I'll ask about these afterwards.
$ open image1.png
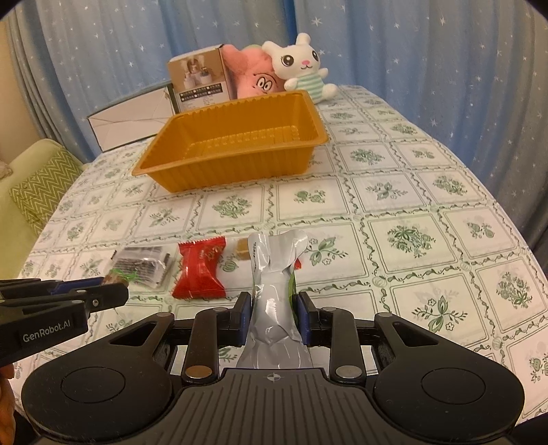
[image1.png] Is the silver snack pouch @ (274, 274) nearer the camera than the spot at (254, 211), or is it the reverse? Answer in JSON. {"value": "silver snack pouch @ (274, 274)"}
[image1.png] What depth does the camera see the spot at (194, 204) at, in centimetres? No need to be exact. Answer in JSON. {"value_cm": 34}
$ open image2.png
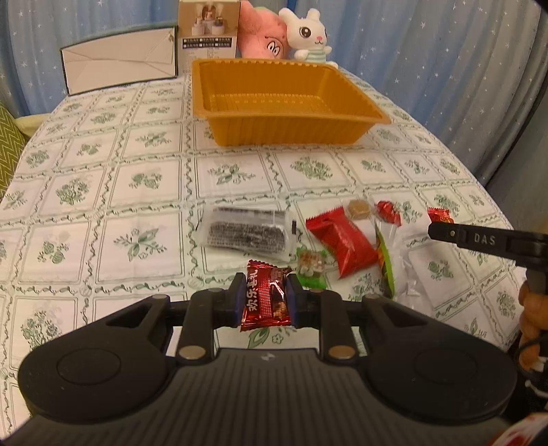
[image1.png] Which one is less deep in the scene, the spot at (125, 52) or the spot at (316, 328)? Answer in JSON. {"value": "spot at (316, 328)"}
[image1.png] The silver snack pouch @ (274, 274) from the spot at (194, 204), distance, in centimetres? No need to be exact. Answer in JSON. {"value_cm": 23}
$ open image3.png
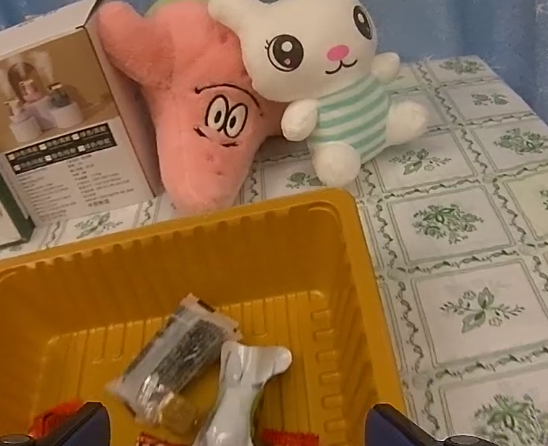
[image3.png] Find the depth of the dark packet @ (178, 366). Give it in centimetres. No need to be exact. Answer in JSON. {"value_cm": 32}
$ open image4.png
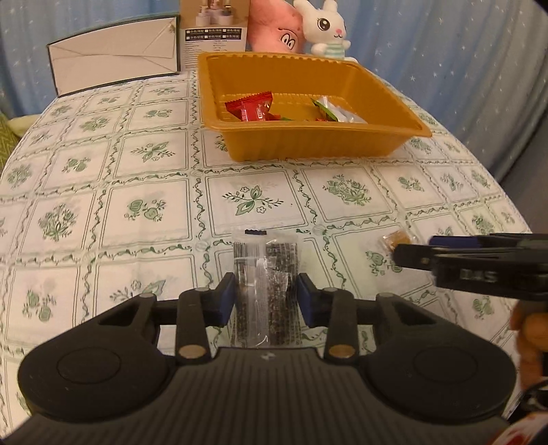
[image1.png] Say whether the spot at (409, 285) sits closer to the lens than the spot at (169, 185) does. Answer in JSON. {"value": true}
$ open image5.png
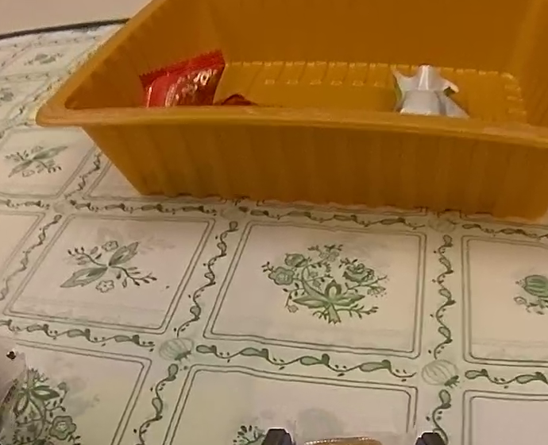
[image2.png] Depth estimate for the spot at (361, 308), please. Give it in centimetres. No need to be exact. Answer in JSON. {"value_cm": 9}
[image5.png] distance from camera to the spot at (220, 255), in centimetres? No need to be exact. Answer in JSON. {"value_cm": 27}
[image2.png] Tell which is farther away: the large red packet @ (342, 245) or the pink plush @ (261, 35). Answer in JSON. {"value": "pink plush"}
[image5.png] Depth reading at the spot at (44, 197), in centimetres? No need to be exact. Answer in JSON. {"value_cm": 32}
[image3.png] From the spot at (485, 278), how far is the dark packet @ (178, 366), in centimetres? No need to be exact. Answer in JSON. {"value_cm": 21}
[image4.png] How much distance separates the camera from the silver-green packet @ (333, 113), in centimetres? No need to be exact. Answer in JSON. {"value_cm": 31}
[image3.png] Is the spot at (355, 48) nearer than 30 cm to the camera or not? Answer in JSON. {"value": false}
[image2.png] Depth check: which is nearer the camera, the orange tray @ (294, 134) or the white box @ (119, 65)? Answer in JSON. {"value": "orange tray"}
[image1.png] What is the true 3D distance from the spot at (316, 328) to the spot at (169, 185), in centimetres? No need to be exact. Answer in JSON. {"value_cm": 33}
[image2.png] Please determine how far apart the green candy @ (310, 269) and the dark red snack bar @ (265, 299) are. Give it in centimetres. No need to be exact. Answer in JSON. {"value_cm": 7}
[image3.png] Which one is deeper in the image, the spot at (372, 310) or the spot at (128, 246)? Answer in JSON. {"value": "spot at (128, 246)"}
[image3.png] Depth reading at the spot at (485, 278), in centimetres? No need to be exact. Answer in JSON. {"value_cm": 35}
